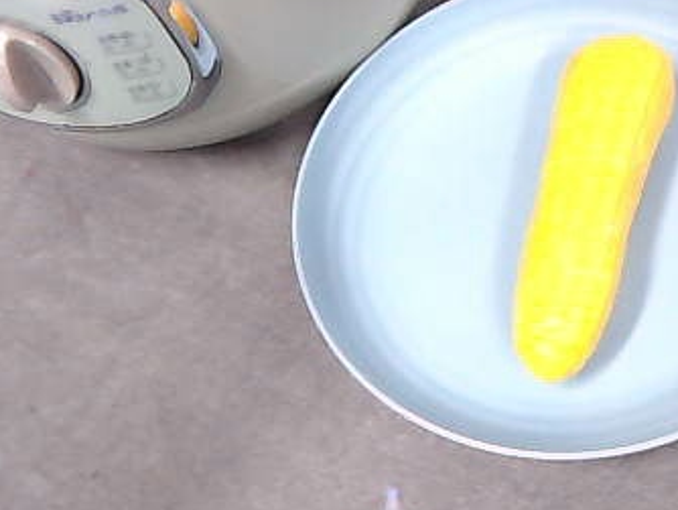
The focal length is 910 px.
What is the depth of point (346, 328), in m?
0.339
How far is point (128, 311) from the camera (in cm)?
37.8
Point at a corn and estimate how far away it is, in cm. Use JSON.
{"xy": [612, 112], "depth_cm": 31.8}
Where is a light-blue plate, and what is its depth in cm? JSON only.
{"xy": [419, 177], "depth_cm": 36.8}
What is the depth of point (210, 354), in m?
0.363
